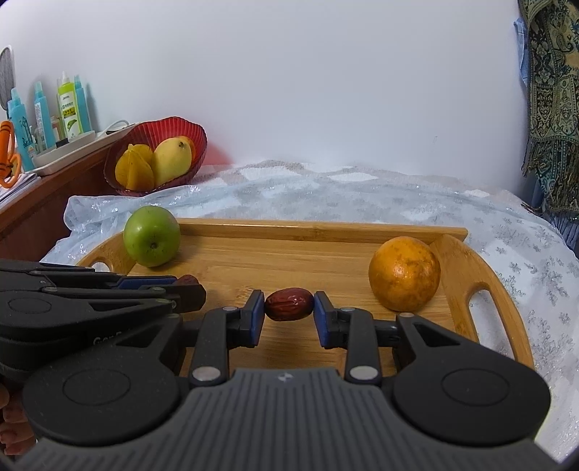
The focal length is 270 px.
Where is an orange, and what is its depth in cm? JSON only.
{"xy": [405, 269], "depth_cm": 16.1}
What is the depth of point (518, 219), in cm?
30.4
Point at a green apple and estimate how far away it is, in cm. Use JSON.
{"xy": [151, 236], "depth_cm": 22.1}
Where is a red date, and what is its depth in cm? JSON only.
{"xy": [290, 303], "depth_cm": 13.6}
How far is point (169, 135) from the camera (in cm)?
52.3
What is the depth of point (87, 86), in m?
0.55
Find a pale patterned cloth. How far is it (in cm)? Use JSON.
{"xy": [286, 192], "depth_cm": 40.2}
